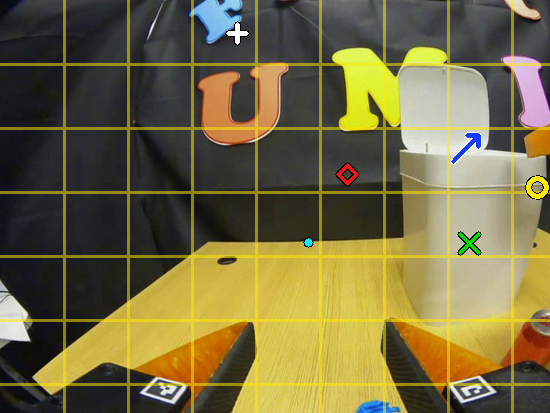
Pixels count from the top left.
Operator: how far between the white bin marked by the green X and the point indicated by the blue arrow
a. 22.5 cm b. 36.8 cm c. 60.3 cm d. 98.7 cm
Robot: b.
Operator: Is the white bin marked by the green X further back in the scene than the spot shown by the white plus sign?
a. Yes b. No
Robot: b.
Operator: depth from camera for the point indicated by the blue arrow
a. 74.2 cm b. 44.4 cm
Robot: b.
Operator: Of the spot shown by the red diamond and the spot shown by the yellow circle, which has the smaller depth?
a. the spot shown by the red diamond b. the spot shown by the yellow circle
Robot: b.
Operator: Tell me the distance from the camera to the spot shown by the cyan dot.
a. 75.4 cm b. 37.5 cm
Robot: a.
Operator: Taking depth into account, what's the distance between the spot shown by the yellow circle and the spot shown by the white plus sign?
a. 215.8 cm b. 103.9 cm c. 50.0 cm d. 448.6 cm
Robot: b.
